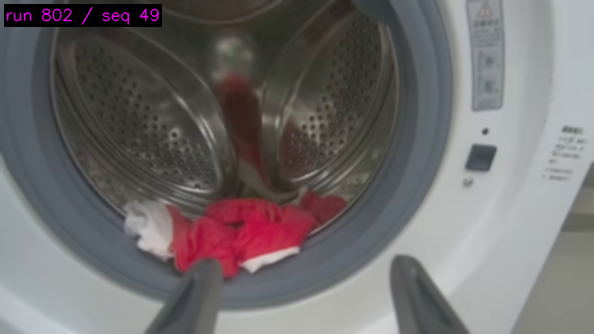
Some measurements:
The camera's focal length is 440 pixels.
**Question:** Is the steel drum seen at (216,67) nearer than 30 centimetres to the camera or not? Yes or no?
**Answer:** No.

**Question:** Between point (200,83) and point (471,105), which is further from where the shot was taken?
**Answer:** point (200,83)

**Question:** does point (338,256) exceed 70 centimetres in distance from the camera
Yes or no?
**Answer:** No.

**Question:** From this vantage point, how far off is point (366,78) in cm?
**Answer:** 67.1

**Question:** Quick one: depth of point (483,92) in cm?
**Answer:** 34.4

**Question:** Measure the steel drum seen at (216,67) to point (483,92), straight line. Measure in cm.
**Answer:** 42.4

